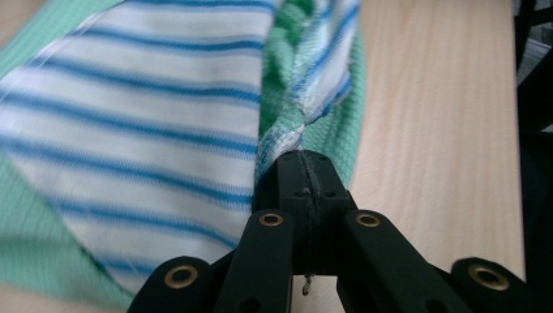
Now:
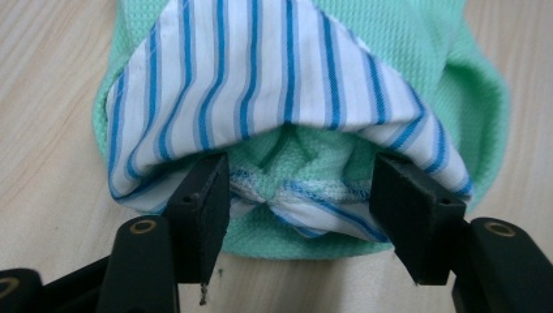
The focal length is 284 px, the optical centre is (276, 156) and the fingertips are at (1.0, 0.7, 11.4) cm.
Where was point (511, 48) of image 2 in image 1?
[401, 86]
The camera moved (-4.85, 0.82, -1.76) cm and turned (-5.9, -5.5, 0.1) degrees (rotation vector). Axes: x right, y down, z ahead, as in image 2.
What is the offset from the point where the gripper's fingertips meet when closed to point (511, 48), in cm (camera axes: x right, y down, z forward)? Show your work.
In image 1: (401, 86)
Lens distortion: small
With the camera's turn undone = (401, 86) rotated by (5.9, 5.5, -0.1) degrees = (440, 49)
Shift in x = 440 - 511 = -71 px
Pixels from centre = 440 - 276 = 164 px
Depth = (focal length * move right - pixels from centre * move ahead) / shift = (284 * (-4.85) - 164 * (-1.76)) / (-71) = (-1377.4 - (-288.64)) / (-71) = -1088.76 / (-71) = 15.3 cm
Right of the camera ~ 12.8 cm
Down from the camera ~ -5.9 cm
Offset = (right, down, depth) - fingertips = (12.8, -5.9, 15.3) - (1.0, 0.7, 11.4) = (11.8, -6.6, 3.9) cm
Would closing now pinch that exact spot? no
